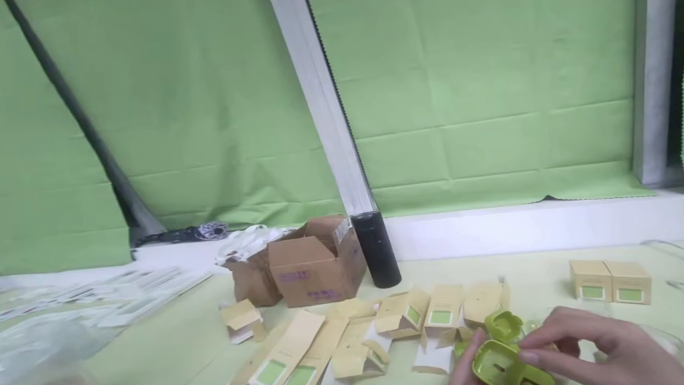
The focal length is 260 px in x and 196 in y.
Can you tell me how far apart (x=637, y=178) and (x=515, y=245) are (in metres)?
0.382

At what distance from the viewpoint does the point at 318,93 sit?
678mm

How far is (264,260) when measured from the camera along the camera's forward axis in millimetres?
631

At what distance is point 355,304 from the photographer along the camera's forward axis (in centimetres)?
48.7

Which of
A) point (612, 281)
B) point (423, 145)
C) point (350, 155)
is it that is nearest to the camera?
point (612, 281)

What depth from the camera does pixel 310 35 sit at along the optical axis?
2.103 feet

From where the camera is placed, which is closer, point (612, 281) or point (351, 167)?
point (612, 281)

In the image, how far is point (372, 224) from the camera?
531 millimetres

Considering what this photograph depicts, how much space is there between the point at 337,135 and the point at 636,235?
0.824 m

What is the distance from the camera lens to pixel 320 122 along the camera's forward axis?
2.316ft

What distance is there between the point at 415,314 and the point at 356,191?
0.433 m

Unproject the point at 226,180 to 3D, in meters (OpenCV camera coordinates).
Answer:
(-0.346, -0.053, 0.954)

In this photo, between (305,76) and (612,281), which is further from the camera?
(305,76)

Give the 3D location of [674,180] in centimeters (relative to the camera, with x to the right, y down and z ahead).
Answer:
(78.6, -4.0, 42.1)

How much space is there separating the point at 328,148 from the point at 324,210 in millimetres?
271

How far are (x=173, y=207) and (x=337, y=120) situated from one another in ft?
2.408

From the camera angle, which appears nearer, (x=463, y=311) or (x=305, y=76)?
(x=463, y=311)

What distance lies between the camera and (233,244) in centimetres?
71.4

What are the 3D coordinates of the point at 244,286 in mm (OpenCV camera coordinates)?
(-206, 282, 673)

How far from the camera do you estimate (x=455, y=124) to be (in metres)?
0.594

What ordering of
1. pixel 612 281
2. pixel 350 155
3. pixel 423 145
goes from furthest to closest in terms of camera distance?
pixel 350 155 > pixel 423 145 > pixel 612 281

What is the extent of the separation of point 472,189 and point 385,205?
264 millimetres

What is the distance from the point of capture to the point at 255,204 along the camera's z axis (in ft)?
3.168
